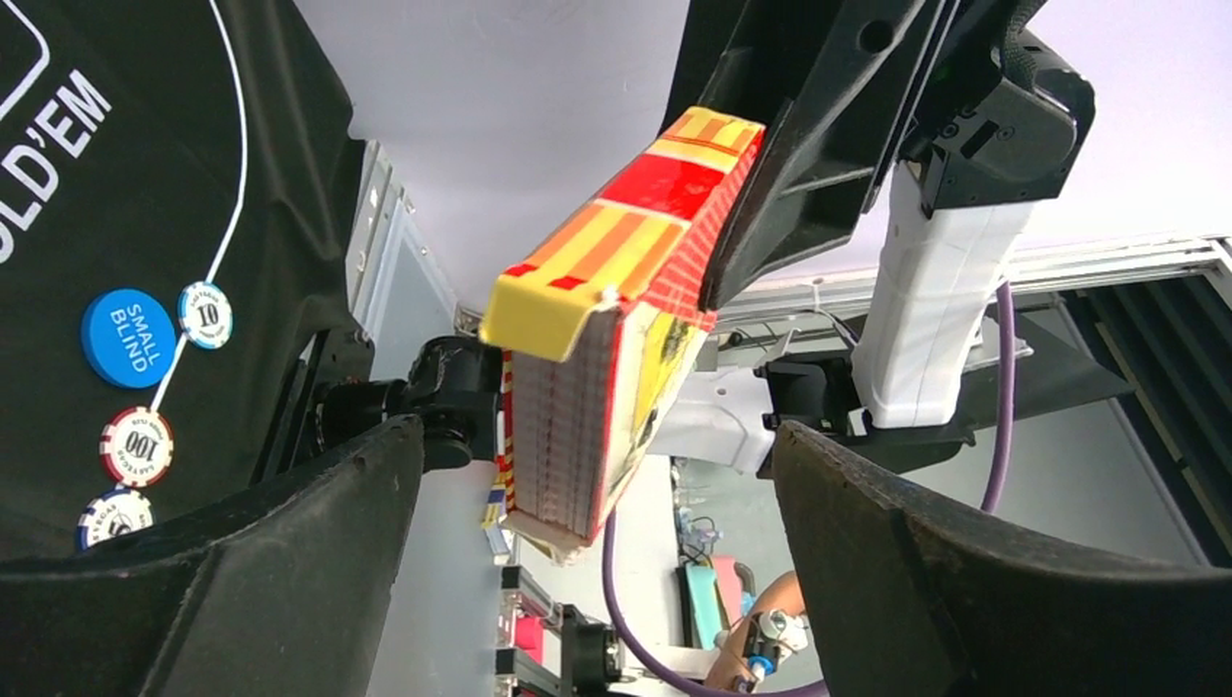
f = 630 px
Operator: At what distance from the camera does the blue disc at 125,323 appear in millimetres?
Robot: 311 mm
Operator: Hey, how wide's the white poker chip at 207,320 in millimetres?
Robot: 33 mm
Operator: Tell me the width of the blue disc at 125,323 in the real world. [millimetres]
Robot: 47 mm
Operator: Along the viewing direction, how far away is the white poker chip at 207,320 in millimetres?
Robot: 370 mm
